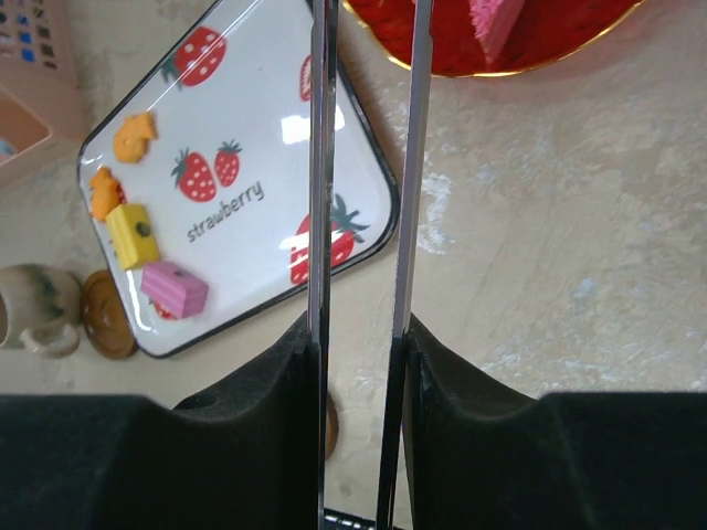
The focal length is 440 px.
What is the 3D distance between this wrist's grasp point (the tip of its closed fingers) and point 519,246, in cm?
18.9

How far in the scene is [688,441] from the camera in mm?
32

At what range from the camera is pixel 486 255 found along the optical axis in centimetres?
31.0

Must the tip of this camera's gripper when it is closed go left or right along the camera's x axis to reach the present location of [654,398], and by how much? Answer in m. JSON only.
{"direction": "right", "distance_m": 0.025}

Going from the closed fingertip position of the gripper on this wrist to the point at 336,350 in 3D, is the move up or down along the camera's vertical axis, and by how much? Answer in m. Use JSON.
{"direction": "down", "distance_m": 0.054}

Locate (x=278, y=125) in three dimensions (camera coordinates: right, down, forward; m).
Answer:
(-0.072, -0.127, 0.379)

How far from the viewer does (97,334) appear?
1.739 feet

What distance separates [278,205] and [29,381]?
1.782 ft

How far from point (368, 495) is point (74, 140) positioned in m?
0.50

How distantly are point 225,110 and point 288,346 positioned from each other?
360mm

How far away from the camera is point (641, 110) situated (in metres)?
0.26

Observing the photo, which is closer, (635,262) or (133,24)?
(635,262)

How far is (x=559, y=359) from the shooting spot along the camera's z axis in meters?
0.29

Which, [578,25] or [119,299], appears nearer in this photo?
[578,25]

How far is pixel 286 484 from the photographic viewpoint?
7.5cm

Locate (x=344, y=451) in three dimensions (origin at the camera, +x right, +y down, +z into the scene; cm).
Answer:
(-1.5, 16.1, 38.7)

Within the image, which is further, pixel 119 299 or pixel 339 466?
pixel 119 299

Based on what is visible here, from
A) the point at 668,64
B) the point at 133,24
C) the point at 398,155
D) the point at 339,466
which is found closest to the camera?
the point at 668,64

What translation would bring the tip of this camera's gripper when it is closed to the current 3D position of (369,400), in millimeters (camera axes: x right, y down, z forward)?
(8, 94, 220)

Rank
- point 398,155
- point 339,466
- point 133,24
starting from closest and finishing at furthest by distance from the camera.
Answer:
1. point 398,155
2. point 339,466
3. point 133,24

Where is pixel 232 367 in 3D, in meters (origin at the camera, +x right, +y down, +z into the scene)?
(-0.131, 0.098, 0.441)

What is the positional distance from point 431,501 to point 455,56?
28.1cm

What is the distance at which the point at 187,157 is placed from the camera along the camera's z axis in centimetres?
43.5

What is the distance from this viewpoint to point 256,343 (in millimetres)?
421

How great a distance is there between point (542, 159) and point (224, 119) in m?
0.28

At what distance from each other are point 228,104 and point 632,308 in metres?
0.37

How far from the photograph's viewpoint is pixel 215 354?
450 mm
